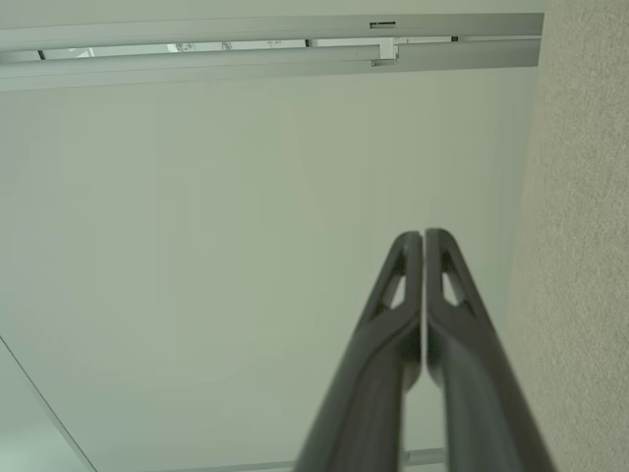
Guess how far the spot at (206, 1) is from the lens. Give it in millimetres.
651 millimetres

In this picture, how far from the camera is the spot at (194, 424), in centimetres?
114.2 centimetres

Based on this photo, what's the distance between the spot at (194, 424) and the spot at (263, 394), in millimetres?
181 millimetres

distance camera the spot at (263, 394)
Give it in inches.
42.5 inches

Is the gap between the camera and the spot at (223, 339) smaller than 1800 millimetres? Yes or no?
yes

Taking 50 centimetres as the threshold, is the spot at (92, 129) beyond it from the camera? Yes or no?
yes

